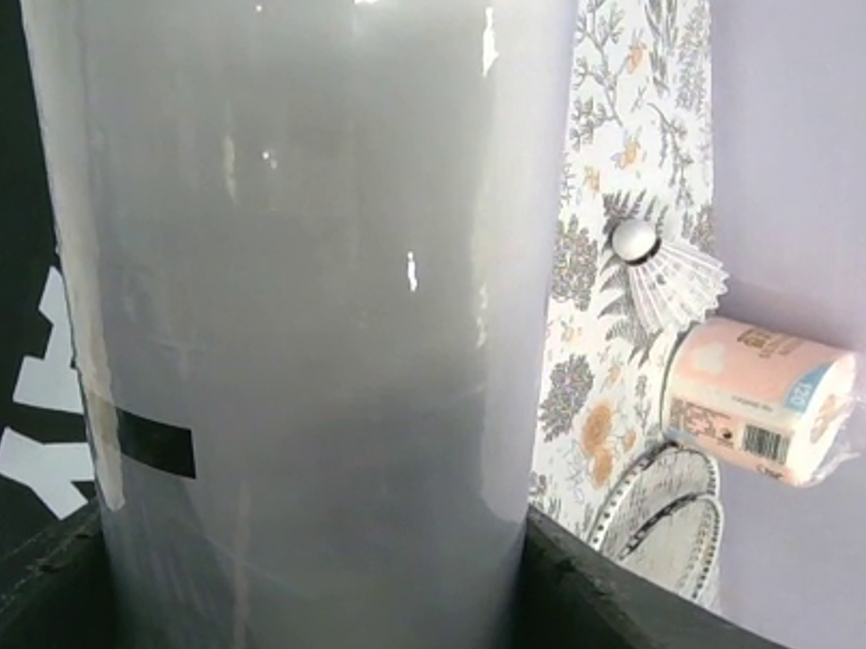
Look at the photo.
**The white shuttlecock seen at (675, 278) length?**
Approximately 2.9 inches.

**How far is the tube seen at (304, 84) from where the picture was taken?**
About 2.8 inches from the camera.

